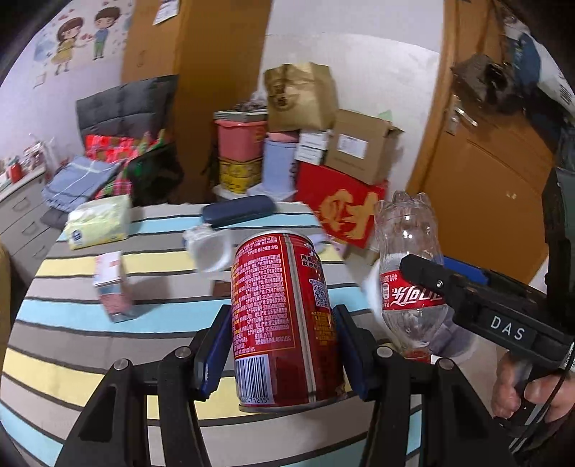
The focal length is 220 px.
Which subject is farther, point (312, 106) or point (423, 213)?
point (312, 106)

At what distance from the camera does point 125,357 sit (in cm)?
17.2

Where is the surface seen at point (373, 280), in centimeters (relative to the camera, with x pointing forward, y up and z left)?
(31.0, -4.3, -13.2)

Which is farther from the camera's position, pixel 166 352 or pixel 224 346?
pixel 166 352

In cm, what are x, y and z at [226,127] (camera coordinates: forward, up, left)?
(87.1, 56.9, 26.5)

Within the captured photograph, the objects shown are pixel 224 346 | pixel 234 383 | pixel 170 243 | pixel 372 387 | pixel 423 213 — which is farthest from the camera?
pixel 170 243

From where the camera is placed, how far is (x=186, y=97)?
2.296 feet

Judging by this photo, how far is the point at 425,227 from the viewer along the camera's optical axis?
147 millimetres

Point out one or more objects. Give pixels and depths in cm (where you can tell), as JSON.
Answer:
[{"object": "red can", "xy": [284, 316], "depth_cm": 8.5}, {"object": "wooden door", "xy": [492, 172]}, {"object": "striped table", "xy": [72, 323]}]

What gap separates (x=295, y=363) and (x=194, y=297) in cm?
21.7

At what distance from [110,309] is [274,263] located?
0.218 m

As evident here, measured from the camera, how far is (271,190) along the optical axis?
1038 millimetres

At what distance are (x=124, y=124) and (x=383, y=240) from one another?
88.3 cm

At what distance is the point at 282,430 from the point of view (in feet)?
0.500

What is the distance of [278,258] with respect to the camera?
9.9cm

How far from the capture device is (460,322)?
0.251 ft

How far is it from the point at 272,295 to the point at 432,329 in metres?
0.131

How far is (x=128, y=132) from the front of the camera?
0.573 m
